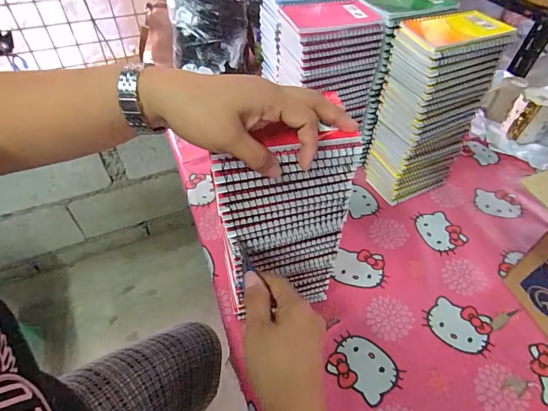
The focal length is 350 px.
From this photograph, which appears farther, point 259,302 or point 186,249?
point 186,249

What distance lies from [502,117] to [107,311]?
4.359ft

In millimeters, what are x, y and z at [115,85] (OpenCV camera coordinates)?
(-123, -93, 272)

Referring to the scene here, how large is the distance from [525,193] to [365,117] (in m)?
0.34

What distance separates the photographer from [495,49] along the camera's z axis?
46.6 centimetres

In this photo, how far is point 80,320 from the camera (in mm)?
1200

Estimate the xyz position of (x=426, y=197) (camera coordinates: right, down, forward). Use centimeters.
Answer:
(28.3, -1.5, 64.5)

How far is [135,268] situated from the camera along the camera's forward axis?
4.440 feet

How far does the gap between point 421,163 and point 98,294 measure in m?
1.18

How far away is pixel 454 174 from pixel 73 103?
25.67 inches

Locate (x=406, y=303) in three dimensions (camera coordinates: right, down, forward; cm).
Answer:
(19.3, 14.2, 50.7)

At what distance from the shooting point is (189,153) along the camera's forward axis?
74.4 cm

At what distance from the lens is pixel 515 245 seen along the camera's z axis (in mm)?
574

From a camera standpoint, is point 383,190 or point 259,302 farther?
point 383,190

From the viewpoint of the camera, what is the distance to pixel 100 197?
1.20 meters

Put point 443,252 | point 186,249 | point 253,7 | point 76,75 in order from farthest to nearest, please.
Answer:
point 186,249 → point 253,7 → point 443,252 → point 76,75

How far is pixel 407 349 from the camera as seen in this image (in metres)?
0.47

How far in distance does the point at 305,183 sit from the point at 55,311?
112.5 centimetres

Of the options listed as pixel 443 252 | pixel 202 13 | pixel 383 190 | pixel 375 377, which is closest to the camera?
pixel 375 377

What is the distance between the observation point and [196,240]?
1.42 meters

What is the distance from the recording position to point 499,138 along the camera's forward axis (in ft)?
2.44

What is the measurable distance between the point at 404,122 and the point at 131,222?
1.10m
